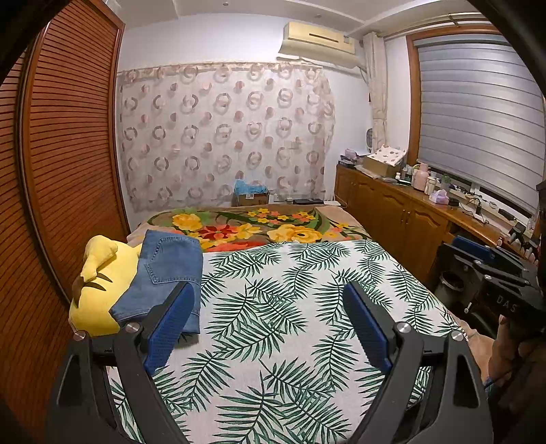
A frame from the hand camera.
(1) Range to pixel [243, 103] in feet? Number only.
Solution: 5.9
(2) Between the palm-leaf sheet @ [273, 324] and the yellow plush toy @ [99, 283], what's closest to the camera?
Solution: palm-leaf sheet
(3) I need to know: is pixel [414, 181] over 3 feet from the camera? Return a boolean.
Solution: True
